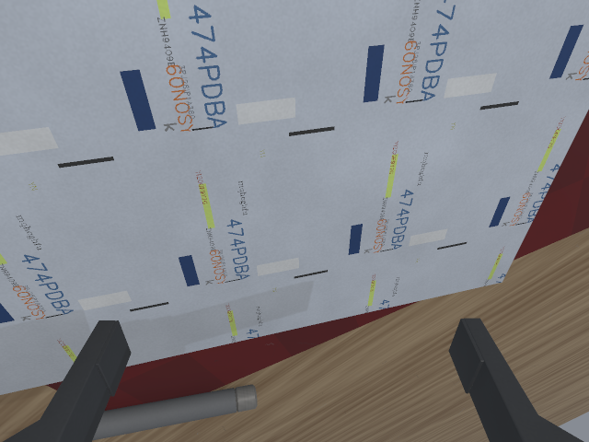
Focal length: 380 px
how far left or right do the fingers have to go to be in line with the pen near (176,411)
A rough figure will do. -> From here, 5 cm left.
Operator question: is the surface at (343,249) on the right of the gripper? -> Yes
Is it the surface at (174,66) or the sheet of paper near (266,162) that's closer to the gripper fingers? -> The closer one is the sheet of paper near (266,162).
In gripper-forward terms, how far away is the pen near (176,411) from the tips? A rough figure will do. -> About 1 cm along the axis.
